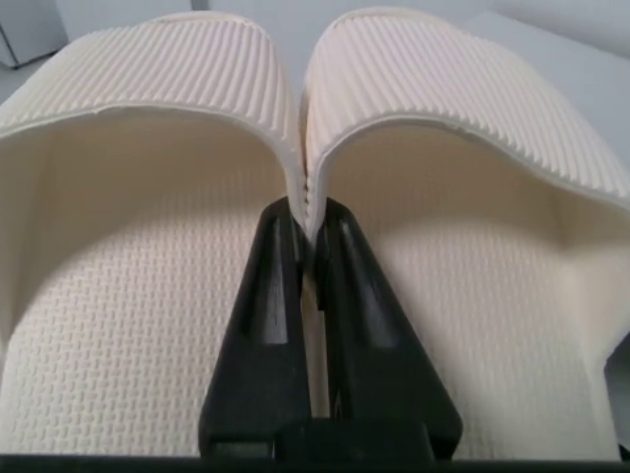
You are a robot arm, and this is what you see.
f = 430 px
Give me the range from the camera to the point at 66,150. Use cm. Answer: 19.2 centimetres
Distance of the point at 218,168 from the lens (cm)? Answer: 22.0 centimetres
What distance is the point at 105,217 from the camera at (cm)? Answer: 20.3 centimetres
What distance separates the point at 393,237 from the point at 105,217 (cm)? Answer: 14.1 centimetres
